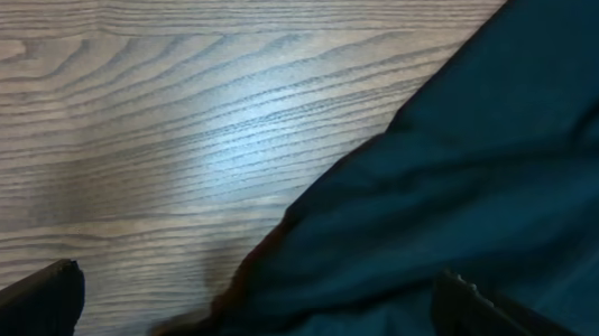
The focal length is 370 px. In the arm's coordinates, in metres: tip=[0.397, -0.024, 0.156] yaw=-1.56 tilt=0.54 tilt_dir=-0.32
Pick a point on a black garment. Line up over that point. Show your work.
Black garment: pixel (475, 192)
Going straight down, the gripper lands at: (213, 210)
Gap right in the image ≈ 0.192 m
Gap up in the image ≈ 0.014 m
Image right, in the arm's axes = (cos(yaw), sin(yaw)) = (cos(-1.56), sin(-1.56)) = (0.011, -1.000)
Image up, in the arm's axes = (-sin(yaw), cos(yaw)) = (1.000, 0.011)
Move = gap right · image right + gap up · image up = 0.192 · (0.011, -1.000) + 0.014 · (1.000, 0.011) = (0.016, -0.192) m
Goal = tip + move = (0.397, -0.024) + (0.016, -0.192) = (0.413, -0.216) m
Distance to move = √(0.016² + (-0.192)²) = 0.193 m
Lined up before the move (within 0.02 m)? 0.193 ≥ 0.02, so no
